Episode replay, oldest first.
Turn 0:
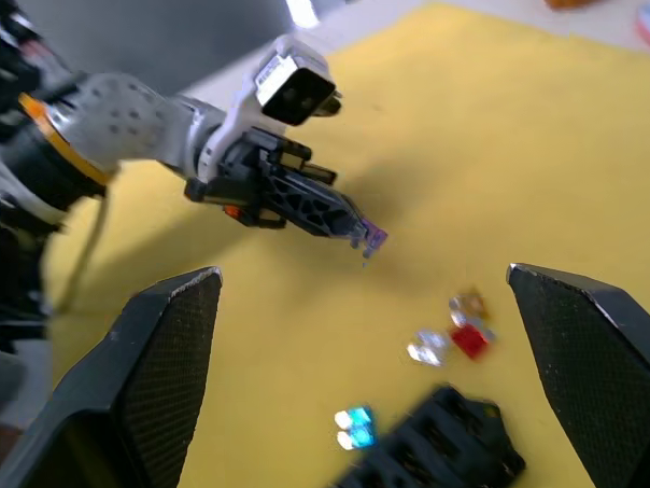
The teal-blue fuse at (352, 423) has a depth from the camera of twenty-three centimetres.
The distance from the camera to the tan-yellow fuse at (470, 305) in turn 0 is twenty-five centimetres.
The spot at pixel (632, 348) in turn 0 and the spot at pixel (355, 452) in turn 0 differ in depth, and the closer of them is the spot at pixel (632, 348) in turn 0.
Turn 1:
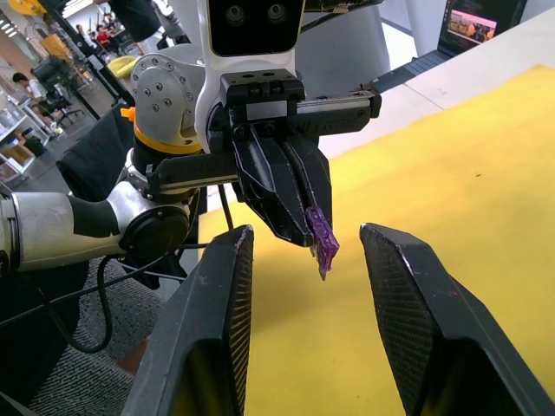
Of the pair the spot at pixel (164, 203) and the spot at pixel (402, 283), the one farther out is the spot at pixel (164, 203).
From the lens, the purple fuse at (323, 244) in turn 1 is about ten centimetres away.
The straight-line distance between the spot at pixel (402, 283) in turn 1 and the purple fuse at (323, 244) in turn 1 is three centimetres.
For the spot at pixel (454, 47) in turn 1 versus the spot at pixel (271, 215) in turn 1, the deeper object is the spot at pixel (454, 47) in turn 1.
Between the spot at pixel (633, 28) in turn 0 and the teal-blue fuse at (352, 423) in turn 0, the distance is forty-three centimetres.
